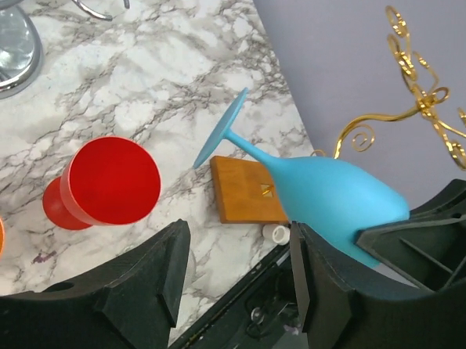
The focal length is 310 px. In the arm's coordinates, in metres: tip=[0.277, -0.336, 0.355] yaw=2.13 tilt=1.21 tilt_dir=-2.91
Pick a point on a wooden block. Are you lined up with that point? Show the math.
Wooden block: pixel (240, 179)
Spot straight below the gripper: (78, 247)
Offset right in the picture ≈ 0.245 m
Offset up in the picture ≈ 0.125 m
Picture right, in the arm's axes = (cos(yaw), sin(yaw)) = (cos(2.13), sin(2.13)) = (-0.531, 0.848)
Picture up, in the arm's axes = (-sin(yaw), cos(yaw)) = (-0.848, -0.531)
Move = offset right · picture right + offset up · picture up = 0.245 · (-0.531, 0.848) + 0.125 · (-0.848, -0.531) = (-0.236, 0.141) m
Target = tip + move = (0.277, -0.336) + (-0.236, 0.141) = (0.041, -0.195) m
Length of the move = √((-0.236)² + 0.141²) = 0.275 m
Lined up (within 0.02 m)? 0.275 ≥ 0.02, so no
